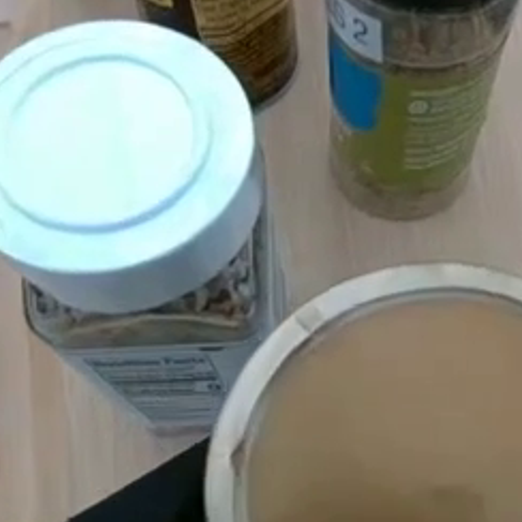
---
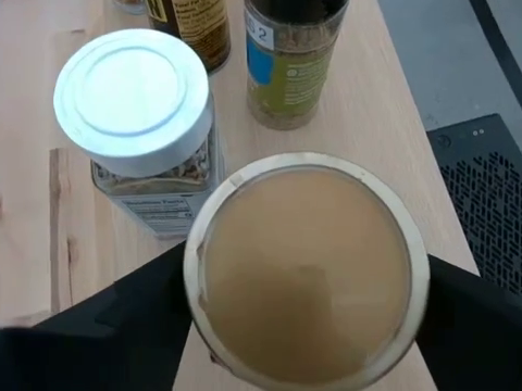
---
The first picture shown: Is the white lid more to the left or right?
Left.
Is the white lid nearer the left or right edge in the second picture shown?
Left.
